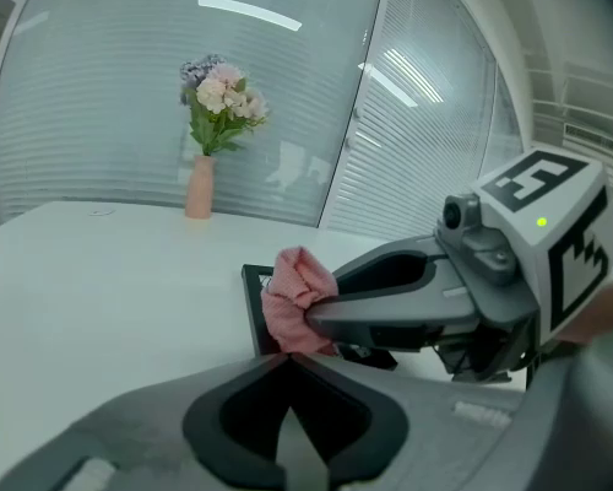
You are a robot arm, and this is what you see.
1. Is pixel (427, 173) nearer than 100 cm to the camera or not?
yes
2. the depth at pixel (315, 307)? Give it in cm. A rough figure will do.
12 cm
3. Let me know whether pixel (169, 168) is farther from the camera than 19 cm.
yes
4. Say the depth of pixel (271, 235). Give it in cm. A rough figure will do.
38 cm
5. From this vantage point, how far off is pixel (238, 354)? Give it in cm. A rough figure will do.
11 cm
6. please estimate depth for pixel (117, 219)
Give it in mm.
231 mm
